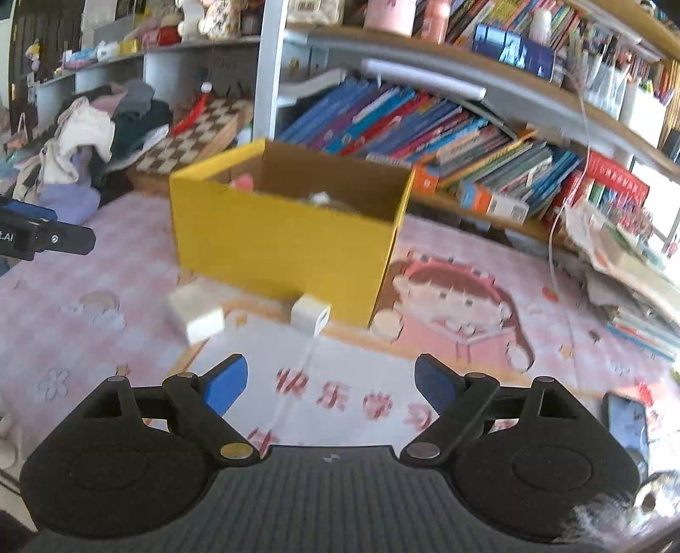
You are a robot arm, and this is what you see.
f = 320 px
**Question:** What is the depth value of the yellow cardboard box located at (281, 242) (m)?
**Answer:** Roughly 0.289 m.

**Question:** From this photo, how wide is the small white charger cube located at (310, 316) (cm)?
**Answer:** Probably around 3.8 cm.

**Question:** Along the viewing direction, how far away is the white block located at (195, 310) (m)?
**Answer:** Estimated at 0.270 m.

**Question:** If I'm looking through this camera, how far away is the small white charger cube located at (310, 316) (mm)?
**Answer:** Roughly 295 mm.

